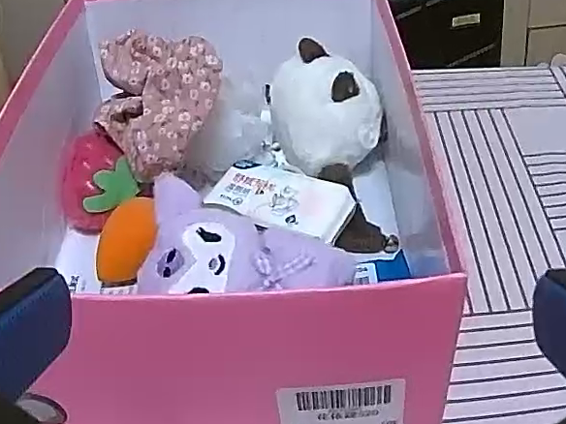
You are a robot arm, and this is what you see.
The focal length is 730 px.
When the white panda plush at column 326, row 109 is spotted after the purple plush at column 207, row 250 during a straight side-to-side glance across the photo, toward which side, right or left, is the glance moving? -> Right.
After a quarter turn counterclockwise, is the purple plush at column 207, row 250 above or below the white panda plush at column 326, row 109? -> Below.
